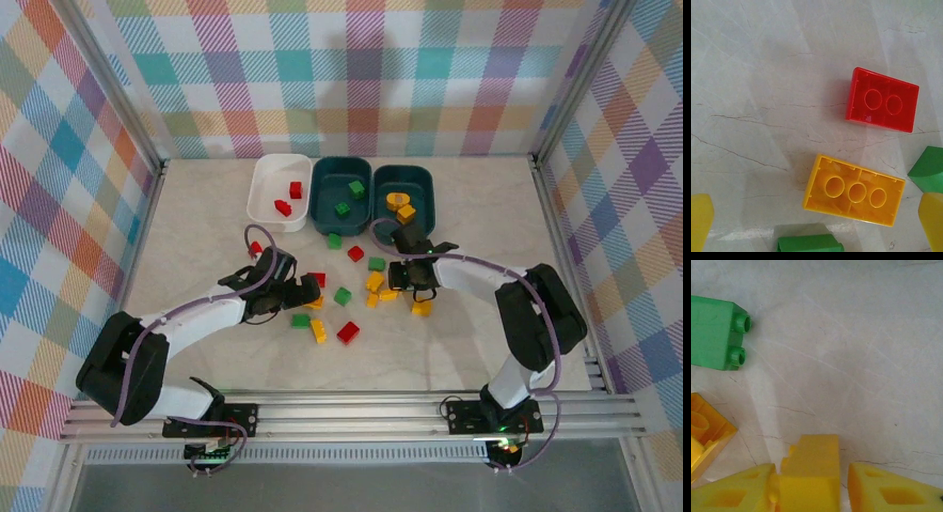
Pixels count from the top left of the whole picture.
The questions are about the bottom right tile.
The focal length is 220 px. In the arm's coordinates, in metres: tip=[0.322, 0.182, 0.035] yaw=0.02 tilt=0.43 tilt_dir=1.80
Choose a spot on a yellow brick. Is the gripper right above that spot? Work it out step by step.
Yellow brick: at (809, 472)
Where the gripper would land: (811, 474)
Offset right in the image ~ 0.001 m
Offset up in the image ~ 0.010 m
Image right, in the arm's axes = (cos(yaw), sin(yaw)) = (cos(0.02), sin(0.02)) = (1.000, 0.020)
Image up, in the arm's axes = (-sin(yaw), cos(yaw)) = (-0.020, 1.000)
Move = offset right * image right + offset up * image up = 0.001 * (1.000, 0.020) + 0.010 * (-0.020, 1.000) = (0.001, 0.010) m
Target = tip + move = (0.322, 0.182) + (0.001, 0.010) = (0.323, 0.192) m
Distance to move = sqrt(0.001**2 + 0.010**2) = 0.010 m
Lined up (within 0.02 m)? 0.010 < 0.02, so yes
